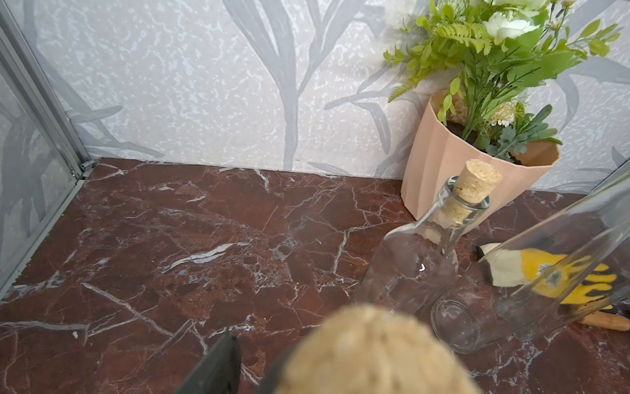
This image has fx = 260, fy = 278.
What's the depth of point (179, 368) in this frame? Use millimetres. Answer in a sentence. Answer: From the lens, point (179, 368) is about 304 mm away.
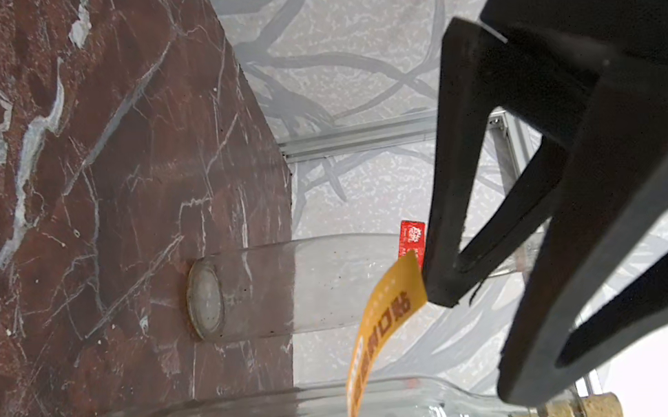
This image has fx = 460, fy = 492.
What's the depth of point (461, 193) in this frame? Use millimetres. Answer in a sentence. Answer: From the lens, point (461, 193) is about 137 mm away.
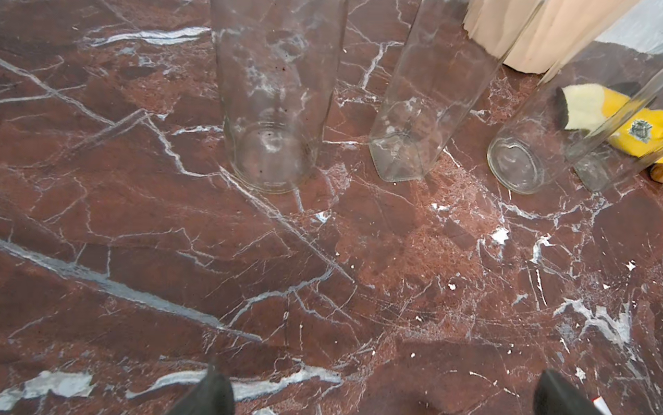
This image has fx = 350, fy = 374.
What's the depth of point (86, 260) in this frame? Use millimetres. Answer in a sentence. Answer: From the lens, point (86, 260) is about 257 mm away.
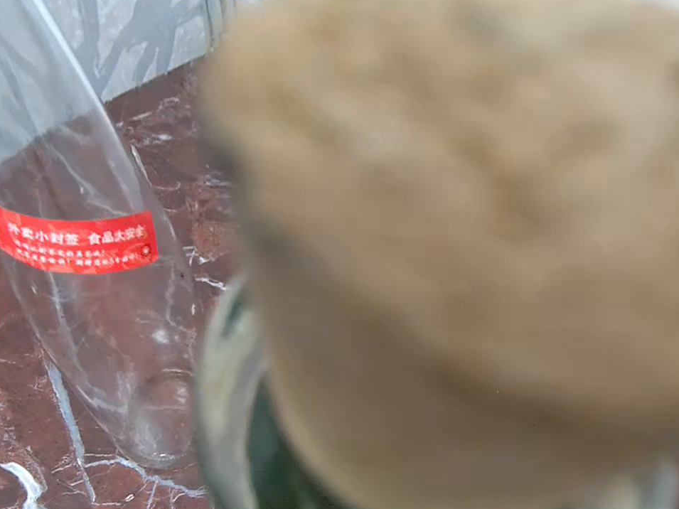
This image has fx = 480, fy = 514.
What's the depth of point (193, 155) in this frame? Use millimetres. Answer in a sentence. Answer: From the lens, point (193, 155) is about 508 mm away.
